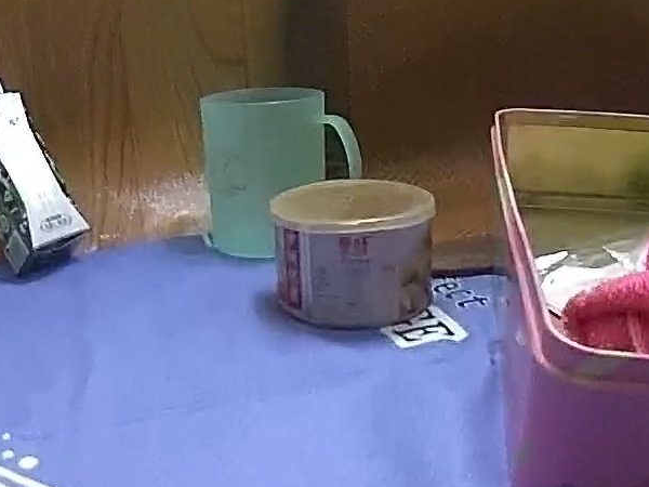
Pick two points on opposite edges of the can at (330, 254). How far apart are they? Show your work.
Real span ≈ 7.6 cm
Edge pixels: (275, 254), (432, 254)
Apparent span = 432 - 275 = 157 px
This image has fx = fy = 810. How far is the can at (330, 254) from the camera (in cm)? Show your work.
Depth = focal length · real span / apparent span = 810 · 7.6 / 157 = 39.2 cm
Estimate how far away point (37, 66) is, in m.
0.521
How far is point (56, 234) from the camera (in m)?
0.478
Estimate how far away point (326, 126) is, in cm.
48.0
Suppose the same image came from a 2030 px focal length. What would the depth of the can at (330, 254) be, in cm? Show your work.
Depth = focal length · real span / apparent span = 2030 · 7.6 / 157 = 98.3 cm
